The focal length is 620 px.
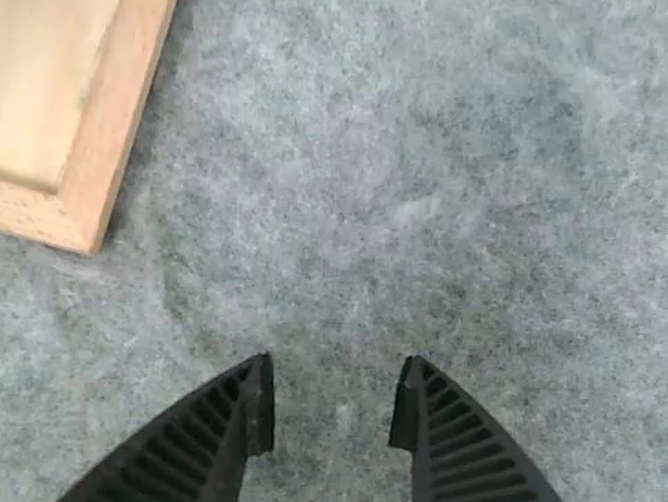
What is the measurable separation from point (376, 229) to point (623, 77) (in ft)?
0.25

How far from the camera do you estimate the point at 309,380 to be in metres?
0.14

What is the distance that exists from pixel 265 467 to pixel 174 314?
3.8cm

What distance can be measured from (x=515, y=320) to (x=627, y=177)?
48mm

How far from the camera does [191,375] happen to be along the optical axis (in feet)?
0.43

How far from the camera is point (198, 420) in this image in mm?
102

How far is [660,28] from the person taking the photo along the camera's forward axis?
169 mm

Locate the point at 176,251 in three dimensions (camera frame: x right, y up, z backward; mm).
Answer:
(-34, 0, -133)

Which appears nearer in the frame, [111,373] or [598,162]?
[111,373]

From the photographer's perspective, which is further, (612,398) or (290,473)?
(612,398)

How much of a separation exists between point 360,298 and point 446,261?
0.076 feet

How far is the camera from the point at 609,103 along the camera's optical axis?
6.42 inches

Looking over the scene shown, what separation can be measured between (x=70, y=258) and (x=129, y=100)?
0.114 ft

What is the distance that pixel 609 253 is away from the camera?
15.9 cm

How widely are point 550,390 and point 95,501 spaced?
109mm

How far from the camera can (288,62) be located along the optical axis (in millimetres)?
145

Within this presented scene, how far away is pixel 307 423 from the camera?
0.442 ft

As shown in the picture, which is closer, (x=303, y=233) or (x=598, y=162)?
(x=303, y=233)

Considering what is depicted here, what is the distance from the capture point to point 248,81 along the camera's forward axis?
0.14m

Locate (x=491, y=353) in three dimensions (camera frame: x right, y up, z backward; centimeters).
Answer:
(3.7, -2.4, -14.8)

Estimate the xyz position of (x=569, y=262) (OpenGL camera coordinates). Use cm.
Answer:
(5.8, -0.3, -15.6)
